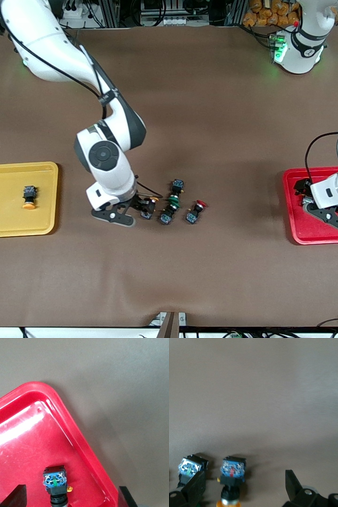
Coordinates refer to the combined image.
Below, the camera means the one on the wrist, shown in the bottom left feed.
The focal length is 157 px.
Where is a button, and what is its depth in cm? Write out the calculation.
Position in the image: (55, 487)
Endpoints: (47, 491), (67, 484)
Apparent size = √((67 - 47)² + (491 - 484)²) = 21 px
Real size ≈ 3.3 cm
Distance = focal length × real size / apparent size = 157 × 3.3 / 21 = 24.7 cm
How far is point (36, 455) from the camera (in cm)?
26.0
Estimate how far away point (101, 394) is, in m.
0.251
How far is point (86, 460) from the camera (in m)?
0.250
